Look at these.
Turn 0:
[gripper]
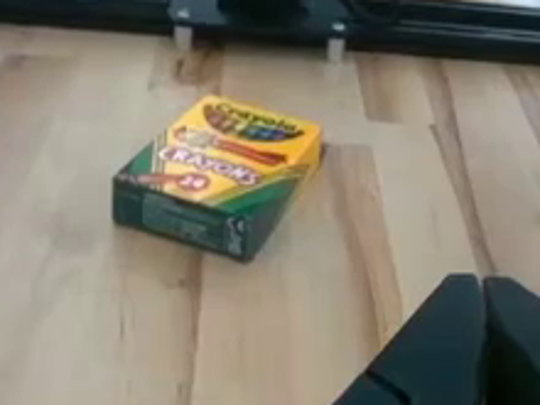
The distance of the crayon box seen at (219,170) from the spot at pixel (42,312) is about 10.5 centimeters.
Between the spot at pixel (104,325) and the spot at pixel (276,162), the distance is 11.8 centimeters.
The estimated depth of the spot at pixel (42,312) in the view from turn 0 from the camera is 36.4 centimeters.
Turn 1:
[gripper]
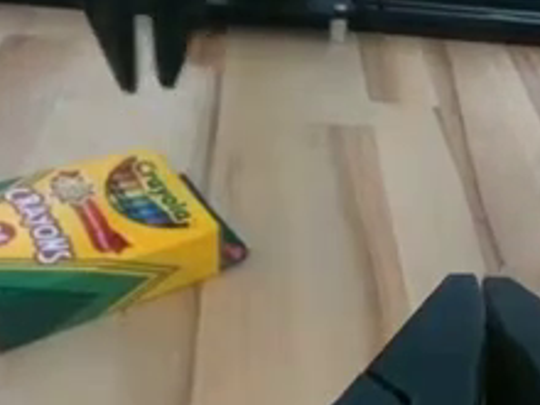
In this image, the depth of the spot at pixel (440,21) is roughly 58.8 centimeters.
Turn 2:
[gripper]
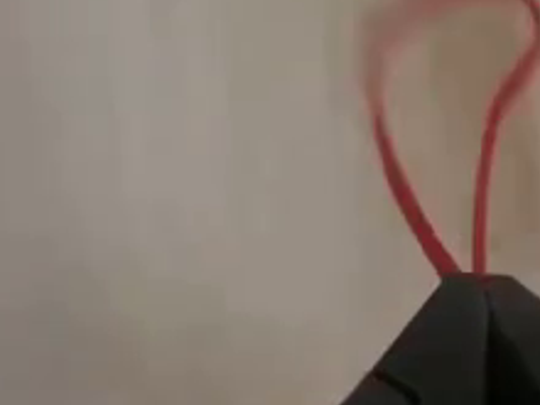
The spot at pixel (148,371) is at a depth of 16.0 centimeters.
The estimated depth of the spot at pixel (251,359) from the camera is 16.2 centimeters.
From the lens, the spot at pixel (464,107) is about 17.6 centimeters away.
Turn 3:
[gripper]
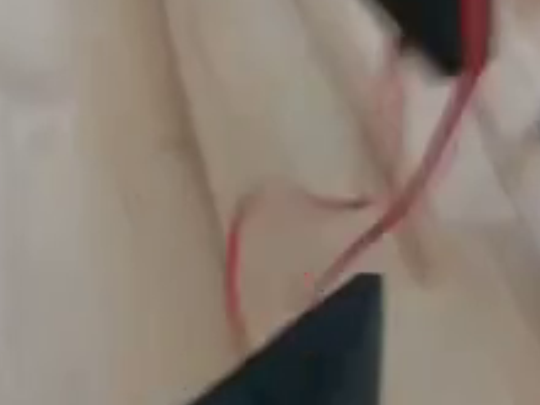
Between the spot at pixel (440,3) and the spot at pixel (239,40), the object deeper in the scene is the spot at pixel (239,40).
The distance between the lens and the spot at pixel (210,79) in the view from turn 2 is 17.2 centimeters.
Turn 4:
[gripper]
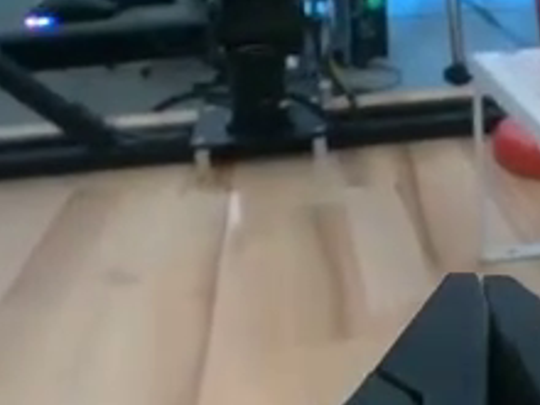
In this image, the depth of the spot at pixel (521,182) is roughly 63.0 centimeters.
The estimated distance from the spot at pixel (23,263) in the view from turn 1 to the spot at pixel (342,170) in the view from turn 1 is 18.0 centimeters.
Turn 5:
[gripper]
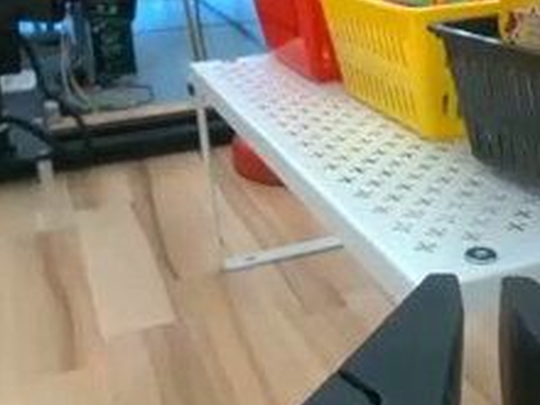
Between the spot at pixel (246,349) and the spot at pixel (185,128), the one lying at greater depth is the spot at pixel (185,128).
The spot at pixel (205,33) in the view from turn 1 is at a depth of 56.8 centimeters.
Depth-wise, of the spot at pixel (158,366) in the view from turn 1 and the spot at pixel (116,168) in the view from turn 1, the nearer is the spot at pixel (158,366) in the view from turn 1.
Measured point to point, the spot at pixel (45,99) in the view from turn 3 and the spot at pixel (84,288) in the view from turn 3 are 8.6 centimeters apart.
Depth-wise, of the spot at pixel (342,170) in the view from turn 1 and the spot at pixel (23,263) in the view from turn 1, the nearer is the spot at pixel (23,263) in the view from turn 1.
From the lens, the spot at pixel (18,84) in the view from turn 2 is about 16.9 centimeters away.
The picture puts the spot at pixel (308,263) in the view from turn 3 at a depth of 30.6 centimeters.
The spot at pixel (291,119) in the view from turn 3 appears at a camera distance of 35.1 centimeters.
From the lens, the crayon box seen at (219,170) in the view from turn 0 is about 40.9 centimeters away.
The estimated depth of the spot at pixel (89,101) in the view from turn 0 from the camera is 50.9 centimeters.
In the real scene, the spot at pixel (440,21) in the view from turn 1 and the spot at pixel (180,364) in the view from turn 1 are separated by 36.5 centimeters, point to point.
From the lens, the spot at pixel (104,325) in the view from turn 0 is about 35.9 centimeters away.
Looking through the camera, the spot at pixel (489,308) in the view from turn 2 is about 9.0 centimeters away.
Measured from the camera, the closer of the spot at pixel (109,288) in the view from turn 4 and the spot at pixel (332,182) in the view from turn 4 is the spot at pixel (109,288) in the view from turn 4.
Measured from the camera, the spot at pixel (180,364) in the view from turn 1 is 33.3 centimeters away.
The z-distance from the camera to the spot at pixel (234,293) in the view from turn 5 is 51.1 centimeters.
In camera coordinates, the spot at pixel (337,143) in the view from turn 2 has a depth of 17.2 centimeters.
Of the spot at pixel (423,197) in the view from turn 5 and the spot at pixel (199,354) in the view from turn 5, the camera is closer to the spot at pixel (423,197) in the view from turn 5.
